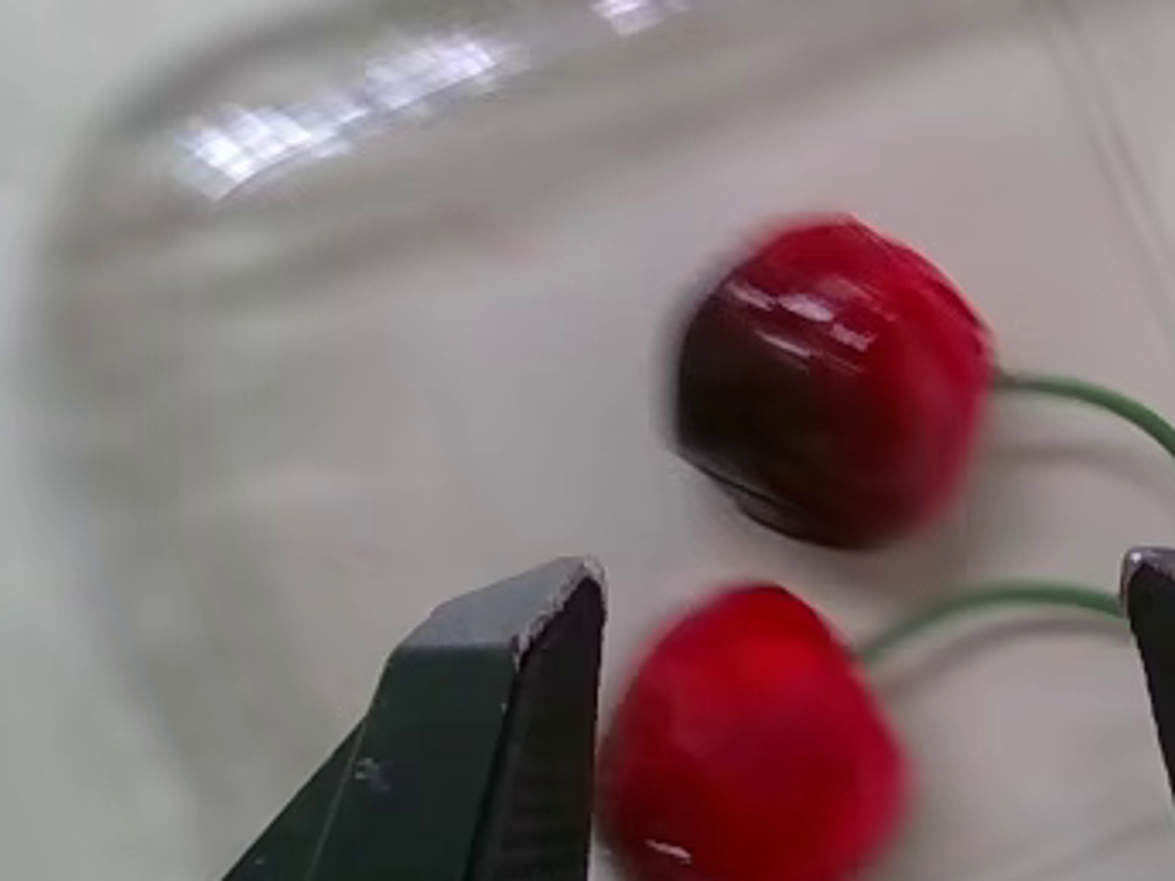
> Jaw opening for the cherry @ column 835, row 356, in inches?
1.3in
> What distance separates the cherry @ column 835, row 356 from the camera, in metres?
0.130m
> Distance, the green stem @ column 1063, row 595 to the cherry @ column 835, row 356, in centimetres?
3.6cm
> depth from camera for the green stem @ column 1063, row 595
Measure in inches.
5.5in
